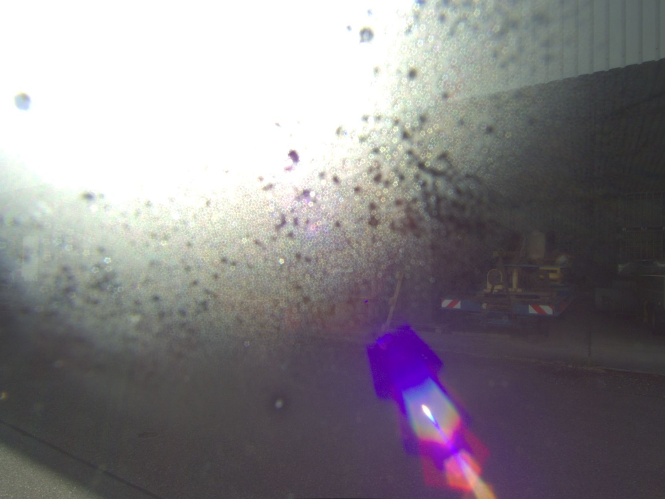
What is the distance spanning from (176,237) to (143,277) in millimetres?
7230

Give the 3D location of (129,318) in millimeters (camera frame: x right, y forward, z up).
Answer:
(-4972, 10052, -1631)

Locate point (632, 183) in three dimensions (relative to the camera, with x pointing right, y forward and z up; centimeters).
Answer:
(1149, 1548, 244)

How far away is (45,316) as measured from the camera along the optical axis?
34.3ft

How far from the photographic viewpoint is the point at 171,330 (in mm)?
8486

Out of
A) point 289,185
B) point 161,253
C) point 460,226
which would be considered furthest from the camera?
point 289,185

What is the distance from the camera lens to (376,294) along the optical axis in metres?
8.65

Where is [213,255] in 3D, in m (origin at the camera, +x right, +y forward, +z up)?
(-5.85, 20.26, -0.32)

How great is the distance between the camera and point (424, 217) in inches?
316

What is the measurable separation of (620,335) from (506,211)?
12643mm

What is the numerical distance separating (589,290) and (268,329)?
9.72 meters

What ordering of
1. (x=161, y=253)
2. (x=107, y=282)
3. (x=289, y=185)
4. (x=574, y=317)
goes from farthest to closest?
1. (x=289, y=185)
2. (x=107, y=282)
3. (x=161, y=253)
4. (x=574, y=317)

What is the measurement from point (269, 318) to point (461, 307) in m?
4.44

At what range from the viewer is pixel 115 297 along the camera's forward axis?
11.7 metres

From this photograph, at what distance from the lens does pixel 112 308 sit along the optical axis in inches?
458

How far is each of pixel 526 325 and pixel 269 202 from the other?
57.7ft

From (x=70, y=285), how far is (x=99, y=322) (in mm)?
5163

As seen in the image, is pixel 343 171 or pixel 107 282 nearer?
pixel 107 282

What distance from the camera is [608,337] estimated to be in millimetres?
7540

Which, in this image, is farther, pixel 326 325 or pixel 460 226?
pixel 460 226

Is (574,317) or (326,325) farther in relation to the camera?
(574,317)

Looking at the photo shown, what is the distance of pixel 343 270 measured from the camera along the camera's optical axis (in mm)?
8814

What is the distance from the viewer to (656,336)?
25.1ft
